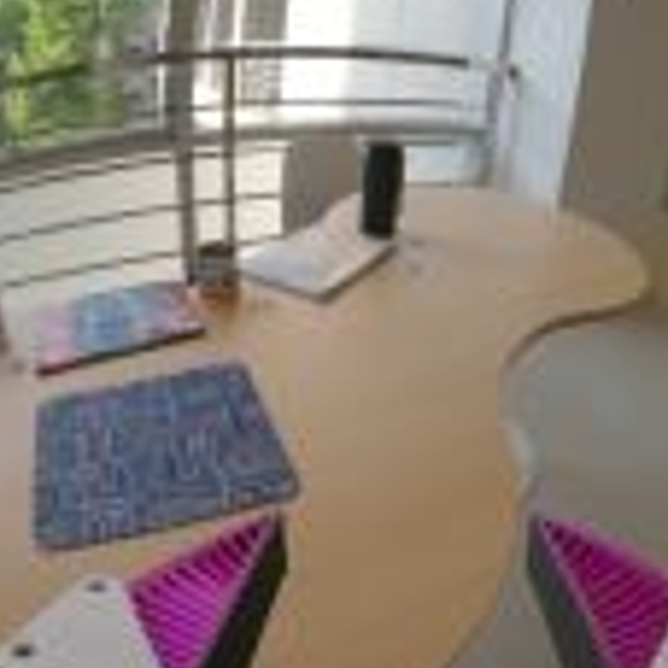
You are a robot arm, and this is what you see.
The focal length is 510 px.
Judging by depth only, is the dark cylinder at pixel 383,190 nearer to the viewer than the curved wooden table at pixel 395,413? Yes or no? No.
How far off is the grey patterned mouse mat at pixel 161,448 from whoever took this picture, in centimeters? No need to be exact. Around 55 cm.
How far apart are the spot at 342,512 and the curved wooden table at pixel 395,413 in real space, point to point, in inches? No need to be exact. Around 7 in.
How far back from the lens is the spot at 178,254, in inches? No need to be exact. Around 87 in.
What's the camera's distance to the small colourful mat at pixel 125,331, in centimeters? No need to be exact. Around 75 cm.
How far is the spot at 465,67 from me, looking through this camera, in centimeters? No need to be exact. Around 220 cm.
